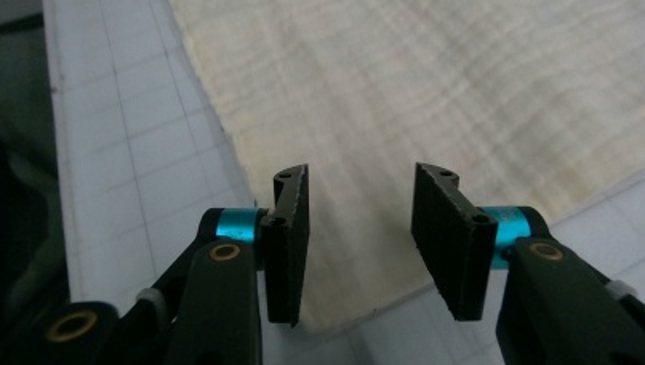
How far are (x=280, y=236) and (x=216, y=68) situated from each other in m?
0.107

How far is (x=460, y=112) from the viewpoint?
0.421 feet

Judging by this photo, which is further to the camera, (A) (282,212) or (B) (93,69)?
(B) (93,69)

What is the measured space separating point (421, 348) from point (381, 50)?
113mm

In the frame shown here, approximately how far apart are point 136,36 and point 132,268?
111 millimetres

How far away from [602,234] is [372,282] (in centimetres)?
7.2

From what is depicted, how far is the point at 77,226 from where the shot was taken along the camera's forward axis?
11.9 centimetres

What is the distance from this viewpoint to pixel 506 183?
114 mm

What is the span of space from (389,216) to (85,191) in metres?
0.108

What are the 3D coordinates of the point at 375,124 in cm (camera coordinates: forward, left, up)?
(12.9, -2.0, 2.2)

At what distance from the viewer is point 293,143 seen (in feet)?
0.419

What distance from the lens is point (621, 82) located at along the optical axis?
130 millimetres

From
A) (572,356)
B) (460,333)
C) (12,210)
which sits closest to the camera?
(572,356)

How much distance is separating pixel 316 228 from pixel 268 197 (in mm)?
20

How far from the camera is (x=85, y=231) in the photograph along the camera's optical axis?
11.8 centimetres

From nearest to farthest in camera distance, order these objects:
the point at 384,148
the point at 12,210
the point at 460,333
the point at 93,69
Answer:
the point at 460,333 → the point at 384,148 → the point at 93,69 → the point at 12,210

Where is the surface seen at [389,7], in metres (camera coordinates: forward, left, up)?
(0.157, -0.031, 0.080)

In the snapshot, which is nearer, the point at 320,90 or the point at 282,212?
the point at 282,212

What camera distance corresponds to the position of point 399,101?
133mm

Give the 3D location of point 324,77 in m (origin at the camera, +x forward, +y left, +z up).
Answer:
(0.141, -0.001, 0.043)

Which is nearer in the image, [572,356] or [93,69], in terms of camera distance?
[572,356]

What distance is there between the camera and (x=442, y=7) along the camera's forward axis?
0.509 ft

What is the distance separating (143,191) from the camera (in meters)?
0.123
